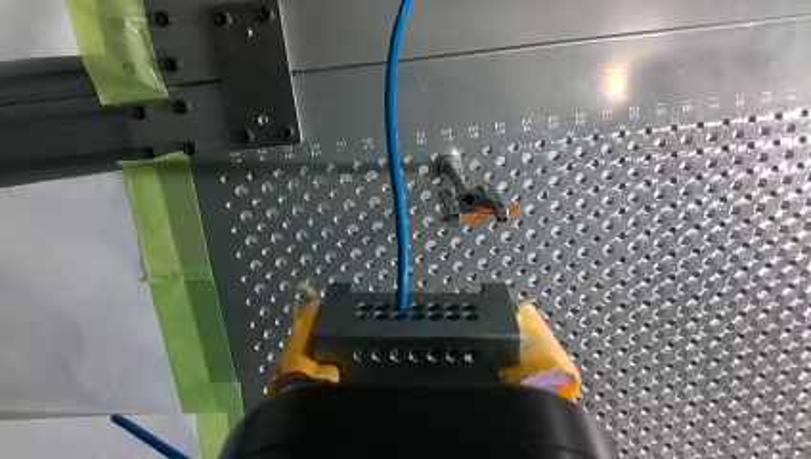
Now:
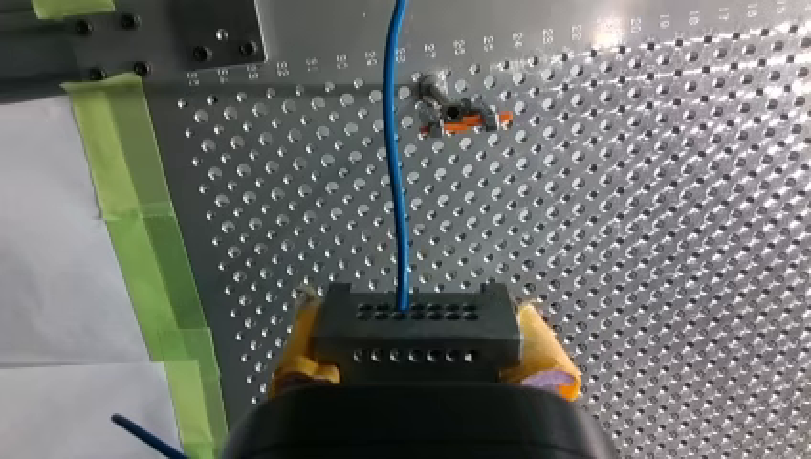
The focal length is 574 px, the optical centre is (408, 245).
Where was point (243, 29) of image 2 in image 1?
[282, 115]
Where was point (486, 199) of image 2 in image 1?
[498, 265]
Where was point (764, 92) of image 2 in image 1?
[753, 172]
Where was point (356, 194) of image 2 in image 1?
[378, 259]
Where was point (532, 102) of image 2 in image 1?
[540, 179]
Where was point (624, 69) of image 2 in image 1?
[624, 151]
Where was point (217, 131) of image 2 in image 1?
[254, 203]
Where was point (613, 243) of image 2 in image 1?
[616, 308]
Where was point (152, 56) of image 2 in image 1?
[199, 137]
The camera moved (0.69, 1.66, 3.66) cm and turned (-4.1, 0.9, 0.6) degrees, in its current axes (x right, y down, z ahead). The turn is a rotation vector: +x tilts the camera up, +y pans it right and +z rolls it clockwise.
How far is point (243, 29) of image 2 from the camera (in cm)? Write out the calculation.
Same point in image 1: (282, 115)
Lens distortion: small
Without the rotation = (282, 115) rotated by (4.1, -0.9, -0.6) degrees = (268, 72)
Parallax in y = 72 - 29 = 43 px
Pixels from centre = 72 - 245 = -173 px
Depth = (focal length * move down - pixels from centre * move ahead) / parallax = (574 * 1.66 - (-173) * 3.66) / 43 = (952.84 - (-633.18)) / 43 = 1586.02 / 43 = 36.9 cm
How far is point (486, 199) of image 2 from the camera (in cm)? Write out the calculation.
Same point in image 1: (498, 265)
Lens distortion: small
Without the rotation = (498, 265) rotated by (4.1, -0.9, -0.6) degrees = (489, 223)
Parallax in y = 223 - 199 = 24 px
Pixels from centre = 223 - 245 = -22 px
Depth = (focal length * move down - pixels from centre * move ahead) / parallax = (574 * 1.66 - (-22) * 3.66) / 24 = (952.84 - (-80.52)) / 24 = 1033.36 / 24 = 43.1 cm
